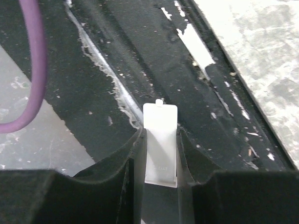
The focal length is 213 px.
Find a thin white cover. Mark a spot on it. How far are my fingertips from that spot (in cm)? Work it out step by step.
Where the fingertips would meet: at (161, 132), depth ≈ 14.9 cm
Thin white cover: at (159, 119), depth ≈ 14.0 cm
Forward = object depth − fingertip depth = 14.0 − 14.9 = -0.9 cm
Right of the fingertips ≈ 0.0 cm
Down from the fingertips ≈ -1.0 cm
Straight-line distance = √(forward² + right² + down²) = √((-0.9)² + 0.0² + (-1.0)²) = 1.3 cm
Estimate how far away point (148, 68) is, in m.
0.147
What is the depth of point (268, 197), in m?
0.030
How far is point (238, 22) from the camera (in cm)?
13.4
